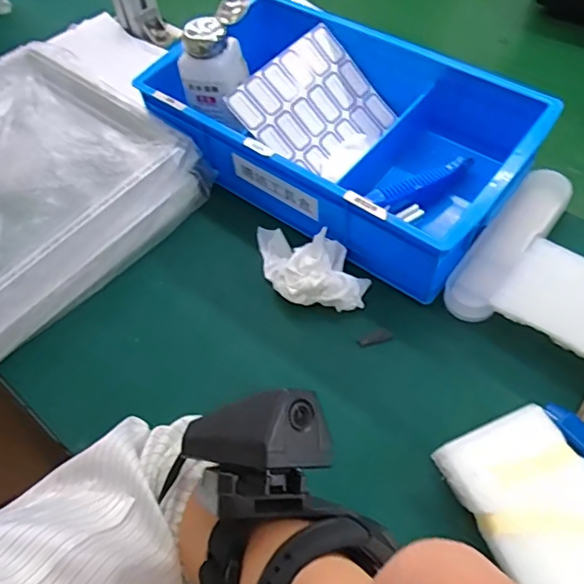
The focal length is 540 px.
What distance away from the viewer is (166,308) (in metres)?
0.507

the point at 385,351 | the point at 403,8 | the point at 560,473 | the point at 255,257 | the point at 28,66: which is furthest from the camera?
the point at 403,8

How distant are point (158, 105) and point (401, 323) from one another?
316mm

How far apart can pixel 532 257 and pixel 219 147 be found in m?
0.300

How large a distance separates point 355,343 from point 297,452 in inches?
10.25

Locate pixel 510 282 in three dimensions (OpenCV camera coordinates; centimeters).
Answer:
(17.6, -0.8, 43.4)

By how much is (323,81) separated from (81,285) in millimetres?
313

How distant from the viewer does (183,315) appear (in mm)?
500

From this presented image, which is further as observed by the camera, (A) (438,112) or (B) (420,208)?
(A) (438,112)

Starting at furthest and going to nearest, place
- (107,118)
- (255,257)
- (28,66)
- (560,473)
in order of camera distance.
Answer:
1. (28,66)
2. (107,118)
3. (255,257)
4. (560,473)

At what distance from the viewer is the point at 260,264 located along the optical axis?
50.1 centimetres

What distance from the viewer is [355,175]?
18.93 inches

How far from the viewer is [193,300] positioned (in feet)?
1.647

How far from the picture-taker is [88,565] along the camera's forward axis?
0.235 m

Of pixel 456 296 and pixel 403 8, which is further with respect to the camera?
pixel 403 8

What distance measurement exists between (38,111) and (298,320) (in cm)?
39.1

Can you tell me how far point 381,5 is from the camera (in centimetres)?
90.7

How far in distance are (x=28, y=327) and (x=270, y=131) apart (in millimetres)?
288

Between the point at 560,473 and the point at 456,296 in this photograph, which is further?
the point at 456,296

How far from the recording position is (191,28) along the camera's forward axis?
1.602ft

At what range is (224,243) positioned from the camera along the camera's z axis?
516mm

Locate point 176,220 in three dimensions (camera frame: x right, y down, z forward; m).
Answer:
(-0.115, -0.071, 0.538)

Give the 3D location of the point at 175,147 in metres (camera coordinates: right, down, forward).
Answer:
(-0.113, -0.140, 0.523)
